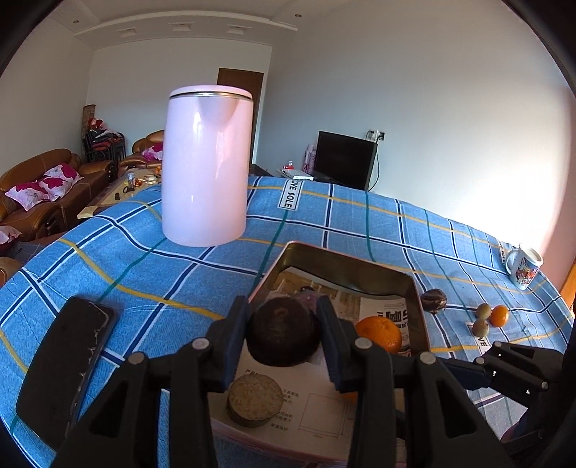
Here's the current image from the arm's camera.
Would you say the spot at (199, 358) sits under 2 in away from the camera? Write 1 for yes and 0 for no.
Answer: 0
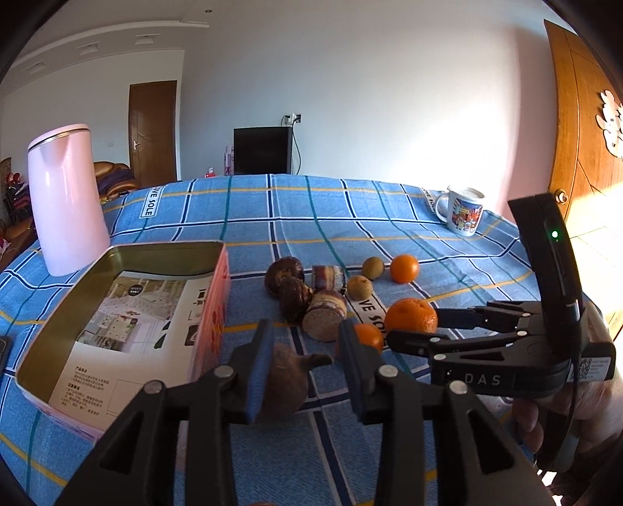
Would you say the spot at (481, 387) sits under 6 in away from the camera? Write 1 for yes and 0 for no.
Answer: 1
